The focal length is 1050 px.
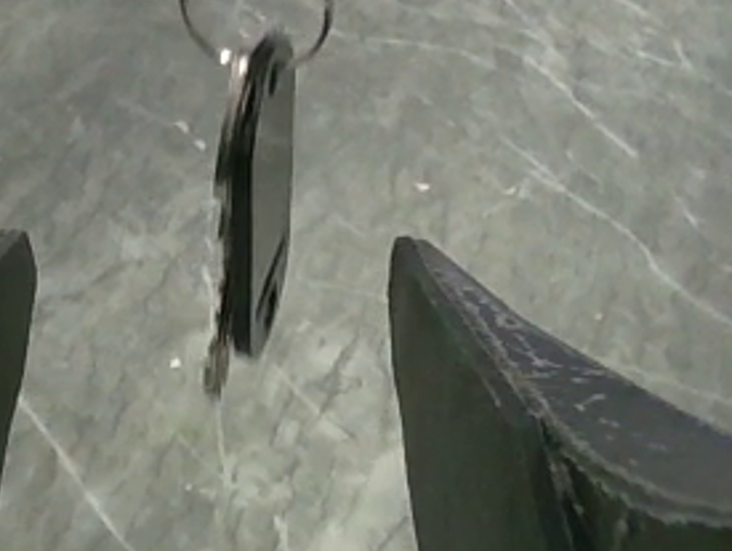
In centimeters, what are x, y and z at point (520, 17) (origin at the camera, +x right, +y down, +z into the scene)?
(7.9, -13.3, 53.5)

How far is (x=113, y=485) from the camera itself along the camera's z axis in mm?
315

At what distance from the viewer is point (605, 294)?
15.70 inches

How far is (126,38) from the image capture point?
484 millimetres

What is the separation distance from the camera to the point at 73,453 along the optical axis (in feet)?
1.055

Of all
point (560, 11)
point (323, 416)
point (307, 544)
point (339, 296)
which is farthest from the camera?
point (560, 11)

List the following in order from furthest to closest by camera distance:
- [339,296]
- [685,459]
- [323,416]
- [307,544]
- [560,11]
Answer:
1. [560,11]
2. [339,296]
3. [323,416]
4. [307,544]
5. [685,459]

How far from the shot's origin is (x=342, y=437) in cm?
33.9

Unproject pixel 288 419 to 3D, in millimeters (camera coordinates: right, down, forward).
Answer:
(-25, 45, 341)

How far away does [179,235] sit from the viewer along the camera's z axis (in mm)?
394

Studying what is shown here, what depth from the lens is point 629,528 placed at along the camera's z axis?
68 millimetres

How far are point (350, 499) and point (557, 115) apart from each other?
22.5 centimetres

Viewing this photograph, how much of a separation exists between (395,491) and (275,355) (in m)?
0.063

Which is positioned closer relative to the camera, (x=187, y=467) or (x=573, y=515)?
(x=573, y=515)

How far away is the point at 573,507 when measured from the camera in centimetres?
7.9

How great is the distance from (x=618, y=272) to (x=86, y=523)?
215 mm

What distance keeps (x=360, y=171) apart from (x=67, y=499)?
185 millimetres

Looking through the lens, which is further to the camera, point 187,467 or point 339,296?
point 339,296

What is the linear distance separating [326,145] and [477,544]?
1.123 feet

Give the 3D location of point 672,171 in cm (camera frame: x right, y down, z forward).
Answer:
(12.8, -4.5, 45.5)

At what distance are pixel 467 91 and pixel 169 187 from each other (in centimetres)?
15.2

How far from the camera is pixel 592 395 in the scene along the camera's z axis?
0.094m

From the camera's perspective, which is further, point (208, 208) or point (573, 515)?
point (208, 208)
